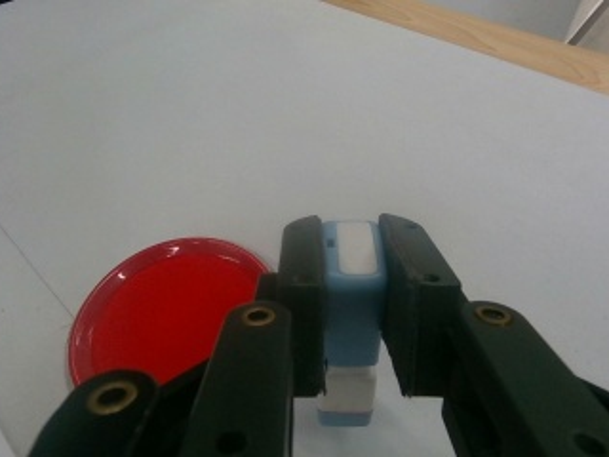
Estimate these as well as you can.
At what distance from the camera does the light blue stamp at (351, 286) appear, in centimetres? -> 9 centimeters
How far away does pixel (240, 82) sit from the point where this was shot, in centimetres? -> 28 centimeters
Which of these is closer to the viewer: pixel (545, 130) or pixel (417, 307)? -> pixel (417, 307)
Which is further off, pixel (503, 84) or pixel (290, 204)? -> pixel (503, 84)
